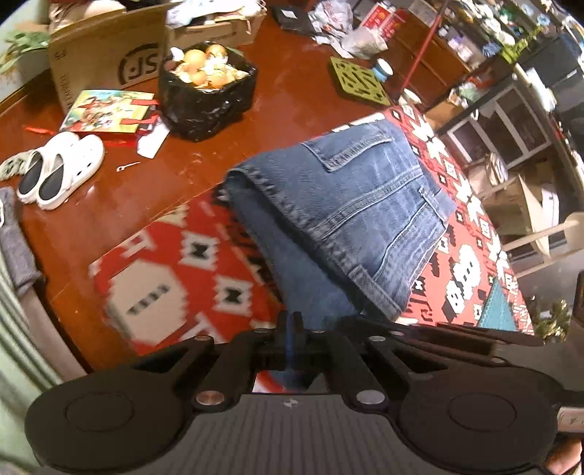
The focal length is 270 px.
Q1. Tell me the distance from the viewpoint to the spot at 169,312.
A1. 0.185 meters

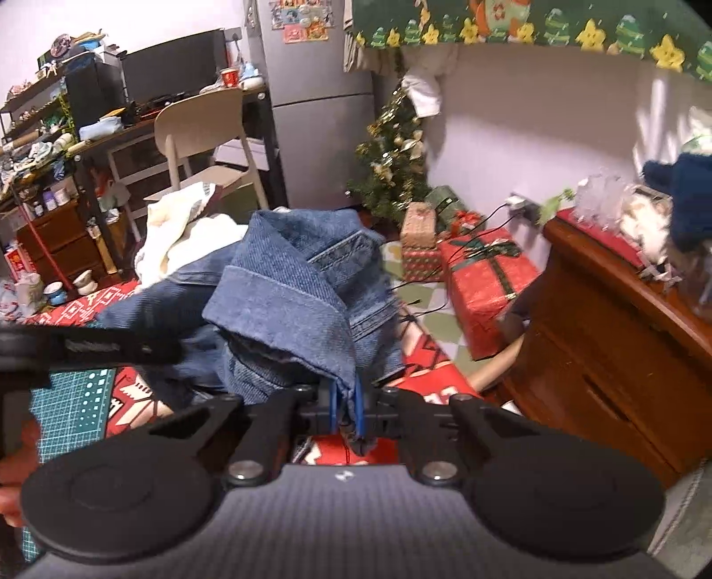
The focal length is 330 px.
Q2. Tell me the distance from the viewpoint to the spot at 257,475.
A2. 0.053 meters

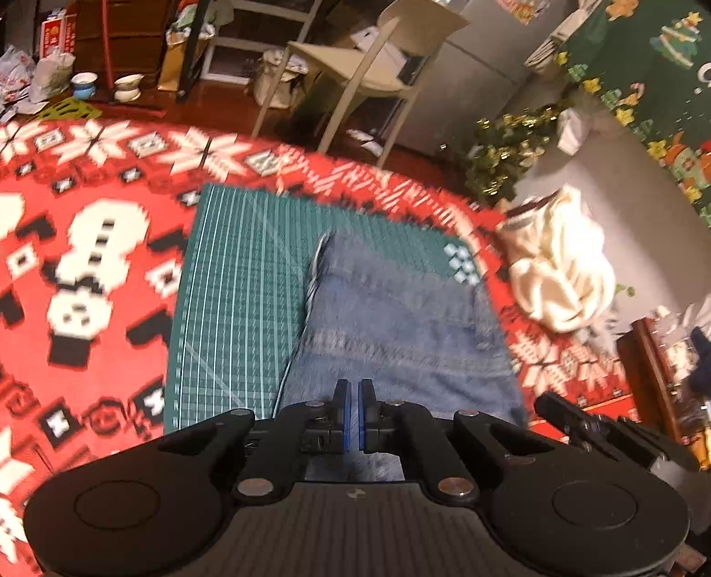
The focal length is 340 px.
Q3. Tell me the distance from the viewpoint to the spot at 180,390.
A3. 0.174 meters

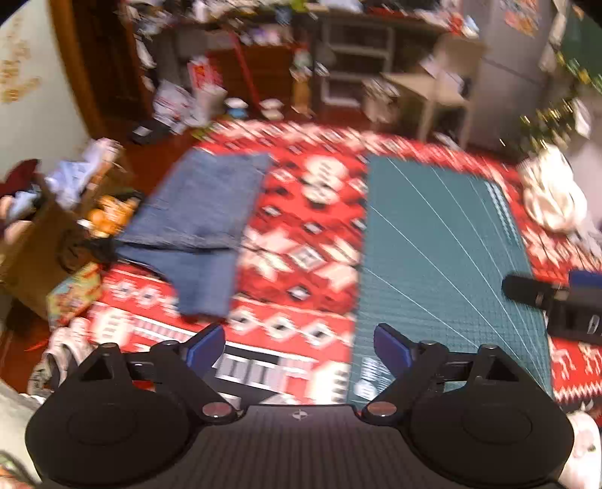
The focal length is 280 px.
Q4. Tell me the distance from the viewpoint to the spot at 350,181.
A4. 0.453 meters

